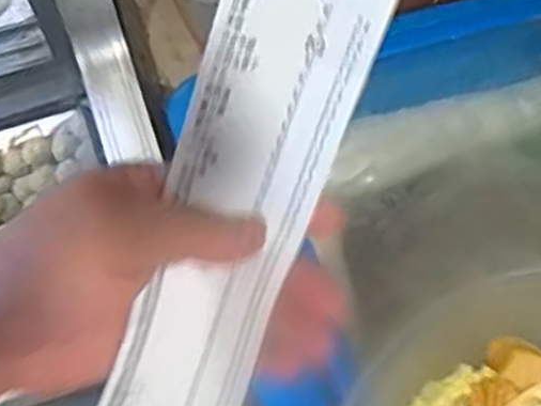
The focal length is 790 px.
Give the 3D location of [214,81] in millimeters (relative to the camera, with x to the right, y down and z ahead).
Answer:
(-19, -42, 267)

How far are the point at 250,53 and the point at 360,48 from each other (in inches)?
1.46

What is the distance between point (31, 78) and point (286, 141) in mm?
496

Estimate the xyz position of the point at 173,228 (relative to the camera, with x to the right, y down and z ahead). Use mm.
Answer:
(-33, 9, 277)

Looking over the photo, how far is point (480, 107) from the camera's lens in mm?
673

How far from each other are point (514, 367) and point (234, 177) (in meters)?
0.260

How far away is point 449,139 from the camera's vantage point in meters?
0.679

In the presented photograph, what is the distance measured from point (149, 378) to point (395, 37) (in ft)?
1.328

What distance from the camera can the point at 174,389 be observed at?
320 mm

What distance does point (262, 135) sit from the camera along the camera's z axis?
28.0cm

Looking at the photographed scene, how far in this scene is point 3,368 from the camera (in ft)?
0.932

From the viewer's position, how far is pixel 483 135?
0.699 meters

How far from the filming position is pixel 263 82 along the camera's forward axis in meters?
0.270

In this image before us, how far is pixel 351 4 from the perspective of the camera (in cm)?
25.6

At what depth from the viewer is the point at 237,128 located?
0.913 feet

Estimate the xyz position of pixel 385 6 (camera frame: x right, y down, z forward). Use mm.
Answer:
(38, -64, 253)
